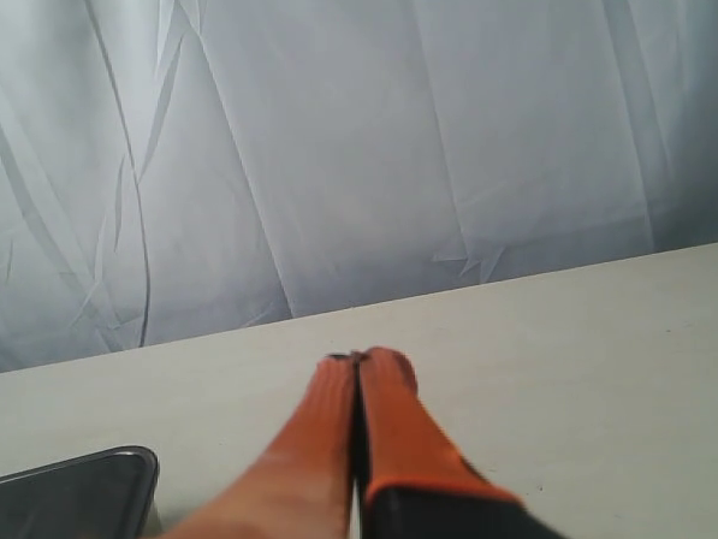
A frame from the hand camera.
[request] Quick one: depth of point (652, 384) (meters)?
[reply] Approximately 0.464 m.
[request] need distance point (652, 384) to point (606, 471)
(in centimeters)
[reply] Close to 10.0 cm.
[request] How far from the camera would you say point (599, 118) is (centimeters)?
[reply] About 66.6 cm.
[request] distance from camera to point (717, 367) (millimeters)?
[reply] About 465 mm.
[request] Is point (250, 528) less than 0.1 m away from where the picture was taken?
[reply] Yes
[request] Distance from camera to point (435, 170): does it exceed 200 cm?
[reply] No
